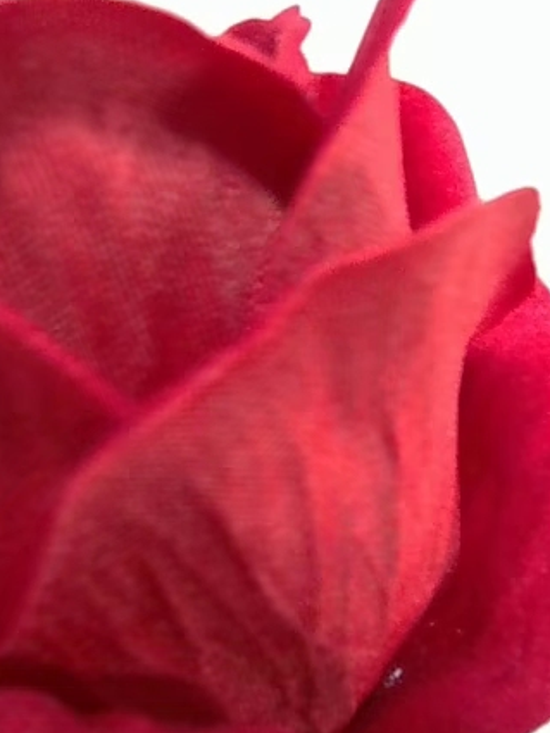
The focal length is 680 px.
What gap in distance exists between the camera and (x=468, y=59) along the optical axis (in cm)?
47.1

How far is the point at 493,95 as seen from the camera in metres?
0.471

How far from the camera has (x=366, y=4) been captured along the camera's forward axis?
1.470 ft

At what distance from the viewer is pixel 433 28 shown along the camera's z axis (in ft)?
1.531

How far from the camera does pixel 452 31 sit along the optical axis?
47.3 cm

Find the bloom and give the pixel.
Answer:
(235,430)

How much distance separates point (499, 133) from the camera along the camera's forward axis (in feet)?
1.512

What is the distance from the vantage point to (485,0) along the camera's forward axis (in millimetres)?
496

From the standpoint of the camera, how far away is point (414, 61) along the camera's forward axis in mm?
450
